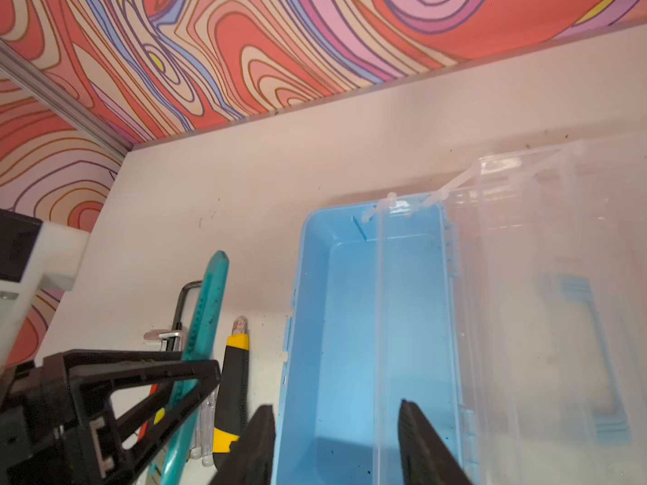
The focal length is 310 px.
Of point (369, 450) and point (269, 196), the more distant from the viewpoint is point (269, 196).
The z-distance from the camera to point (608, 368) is 25 cm.
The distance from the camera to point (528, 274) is 31 cm.
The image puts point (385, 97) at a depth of 49 cm.
